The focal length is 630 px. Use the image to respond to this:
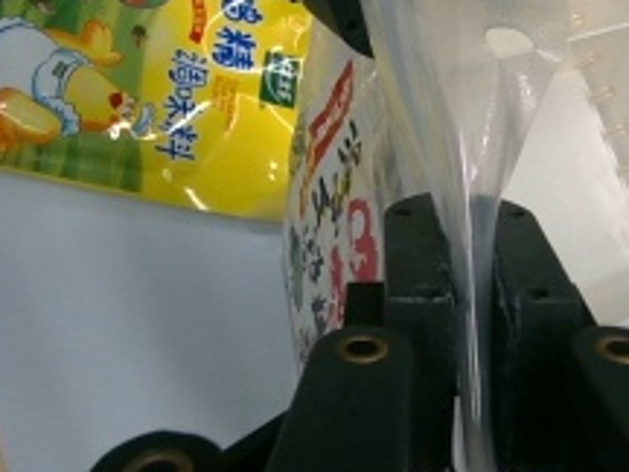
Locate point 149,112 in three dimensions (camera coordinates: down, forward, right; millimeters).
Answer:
(-61, 317, -78)

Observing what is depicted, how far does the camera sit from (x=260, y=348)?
324mm

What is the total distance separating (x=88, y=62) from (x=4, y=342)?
133 millimetres

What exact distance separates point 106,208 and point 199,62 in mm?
86

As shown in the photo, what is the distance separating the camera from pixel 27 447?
0.298 meters

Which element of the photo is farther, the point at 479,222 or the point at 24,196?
the point at 24,196

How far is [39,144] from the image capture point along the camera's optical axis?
0.300 metres

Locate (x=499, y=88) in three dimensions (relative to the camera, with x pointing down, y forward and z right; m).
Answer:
(-0.022, 0.092, 0.028)

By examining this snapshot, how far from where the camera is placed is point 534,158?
14.61 inches

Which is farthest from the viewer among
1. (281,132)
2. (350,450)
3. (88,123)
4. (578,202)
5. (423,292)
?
(578,202)

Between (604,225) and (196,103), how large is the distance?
250mm

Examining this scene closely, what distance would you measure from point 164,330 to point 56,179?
0.086m

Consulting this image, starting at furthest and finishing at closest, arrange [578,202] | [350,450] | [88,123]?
[578,202], [88,123], [350,450]

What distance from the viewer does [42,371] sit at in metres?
0.304

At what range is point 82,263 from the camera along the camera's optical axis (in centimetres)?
31.4

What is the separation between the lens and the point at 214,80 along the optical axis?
0.329 meters

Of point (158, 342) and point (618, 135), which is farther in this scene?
point (618, 135)

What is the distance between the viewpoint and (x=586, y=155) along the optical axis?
37.9 centimetres

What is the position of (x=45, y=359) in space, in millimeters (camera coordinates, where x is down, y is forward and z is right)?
(55, 305, -120)

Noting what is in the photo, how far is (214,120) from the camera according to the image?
322mm

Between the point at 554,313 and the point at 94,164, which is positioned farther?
the point at 94,164

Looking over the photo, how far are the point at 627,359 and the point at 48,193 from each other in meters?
0.298

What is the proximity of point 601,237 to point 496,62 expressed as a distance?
31.6 cm
